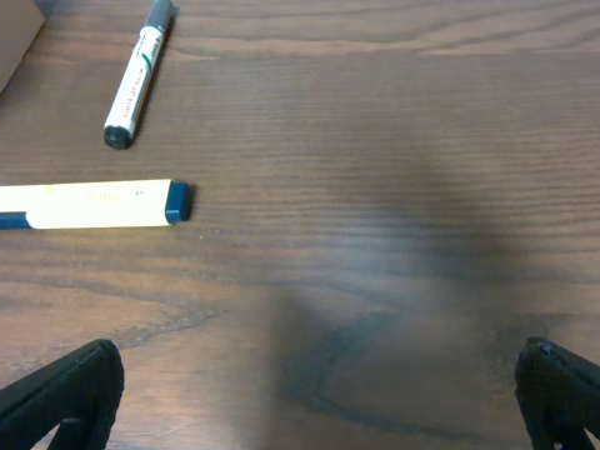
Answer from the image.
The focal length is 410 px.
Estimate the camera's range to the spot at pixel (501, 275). 0.191 m
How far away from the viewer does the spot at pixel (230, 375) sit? 0.180 m
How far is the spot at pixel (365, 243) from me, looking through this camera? 0.206 m
